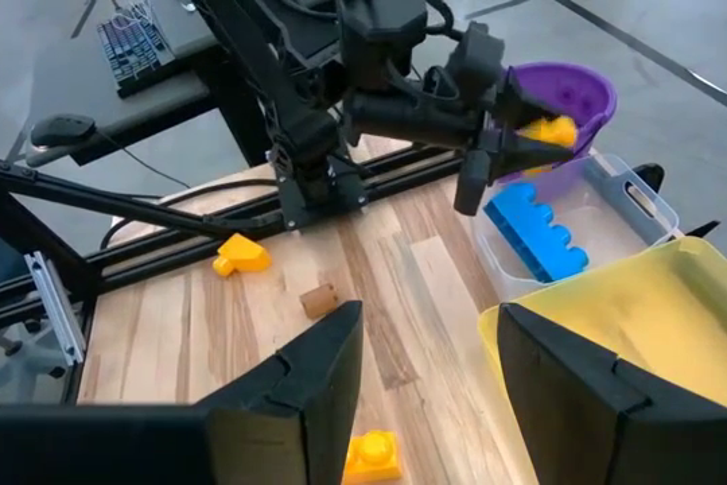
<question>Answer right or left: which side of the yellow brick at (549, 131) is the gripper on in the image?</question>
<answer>left</answer>
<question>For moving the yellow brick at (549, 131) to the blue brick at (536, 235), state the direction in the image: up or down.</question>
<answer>down</answer>
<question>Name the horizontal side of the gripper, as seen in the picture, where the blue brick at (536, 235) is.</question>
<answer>right</answer>
